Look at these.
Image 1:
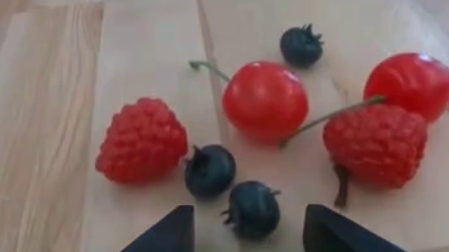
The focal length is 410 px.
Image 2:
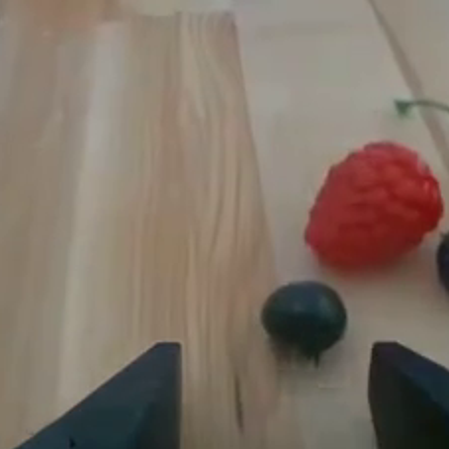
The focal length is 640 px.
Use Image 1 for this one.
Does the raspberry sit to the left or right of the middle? Left
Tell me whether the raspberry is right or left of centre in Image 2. Right
